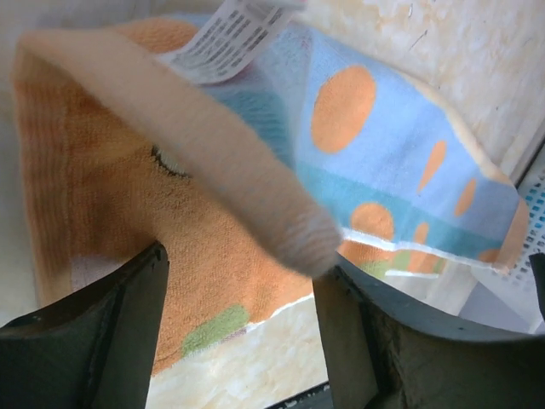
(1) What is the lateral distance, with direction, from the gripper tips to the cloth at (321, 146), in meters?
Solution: 0.041 to the right
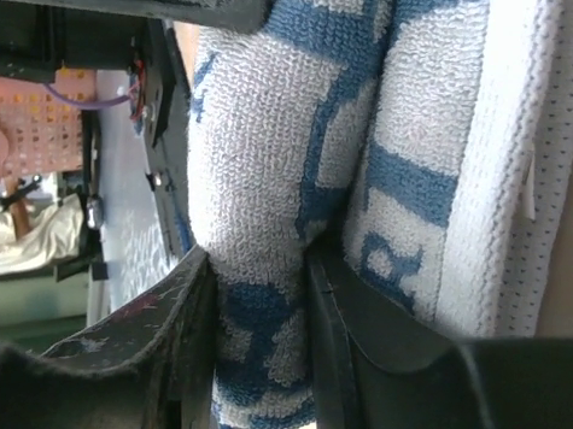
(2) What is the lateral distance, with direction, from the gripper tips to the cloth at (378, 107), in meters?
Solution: 0.025 to the right
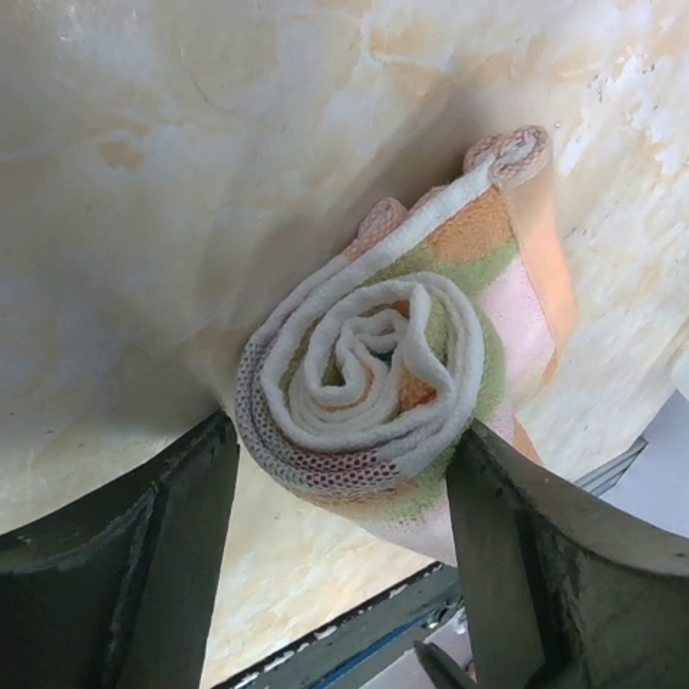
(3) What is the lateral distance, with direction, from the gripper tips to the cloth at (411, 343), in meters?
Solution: 0.015 to the right
